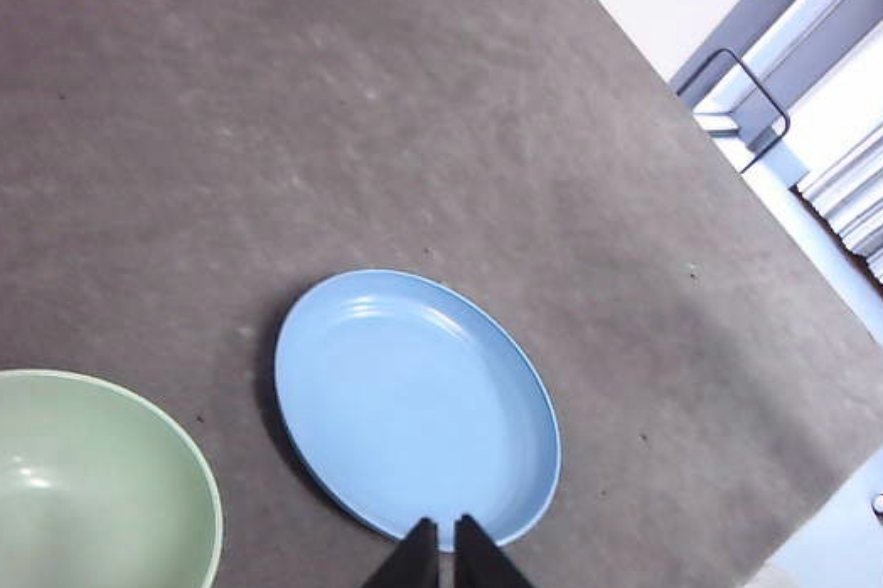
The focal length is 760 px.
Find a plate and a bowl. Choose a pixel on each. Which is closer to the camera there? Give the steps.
Plate: pixel (417, 401), depth ≈ 49.6 cm
Bowl: pixel (42, 529), depth ≈ 34.8 cm
Comparison: 34.8 < 49.6
Answer: bowl
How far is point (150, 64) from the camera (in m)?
0.56
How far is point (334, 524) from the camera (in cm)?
42.1
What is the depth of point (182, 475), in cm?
35.2
